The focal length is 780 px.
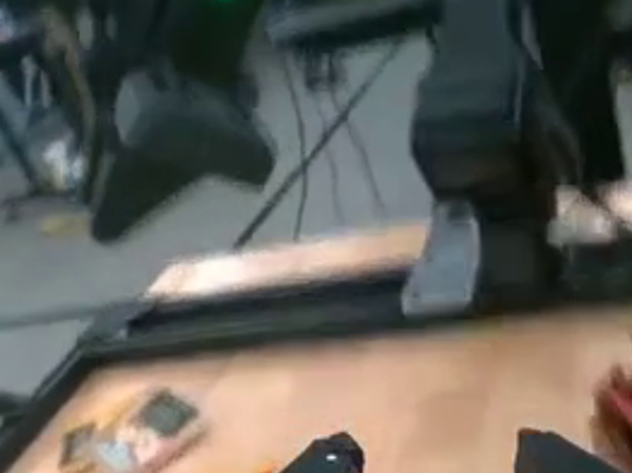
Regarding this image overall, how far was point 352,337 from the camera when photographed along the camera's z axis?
56.0cm

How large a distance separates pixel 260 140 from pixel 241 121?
1.1 centimetres

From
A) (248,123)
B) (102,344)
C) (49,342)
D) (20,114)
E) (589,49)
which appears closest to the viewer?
(248,123)

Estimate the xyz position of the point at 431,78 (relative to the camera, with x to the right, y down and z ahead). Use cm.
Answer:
(7.2, -9.7, 48.8)

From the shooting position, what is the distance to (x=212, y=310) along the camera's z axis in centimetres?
65.2

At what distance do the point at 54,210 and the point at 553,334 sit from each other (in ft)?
14.776

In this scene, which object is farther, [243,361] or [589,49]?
[589,49]

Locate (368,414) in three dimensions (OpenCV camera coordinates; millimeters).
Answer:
(33, 111, 474)

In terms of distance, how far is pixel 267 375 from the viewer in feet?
1.828

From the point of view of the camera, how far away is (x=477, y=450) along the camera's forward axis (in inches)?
16.19

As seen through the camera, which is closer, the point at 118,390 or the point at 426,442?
the point at 426,442

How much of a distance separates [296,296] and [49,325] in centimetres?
280.7

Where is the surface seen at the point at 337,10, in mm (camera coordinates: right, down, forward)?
(30, -297, 1067)

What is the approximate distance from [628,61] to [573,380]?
56.4 centimetres

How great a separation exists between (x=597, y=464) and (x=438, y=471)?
13.23 inches

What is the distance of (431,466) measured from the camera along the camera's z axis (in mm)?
411

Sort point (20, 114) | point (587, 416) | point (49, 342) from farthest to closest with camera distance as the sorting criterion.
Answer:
point (20, 114) → point (49, 342) → point (587, 416)

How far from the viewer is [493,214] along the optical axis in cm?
51.3

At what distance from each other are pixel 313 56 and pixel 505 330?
71.4 cm

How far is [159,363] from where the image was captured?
625mm

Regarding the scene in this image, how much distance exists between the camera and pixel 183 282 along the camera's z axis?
752 mm

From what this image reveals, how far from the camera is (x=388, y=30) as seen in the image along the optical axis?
1036 mm

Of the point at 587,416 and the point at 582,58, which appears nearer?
the point at 587,416
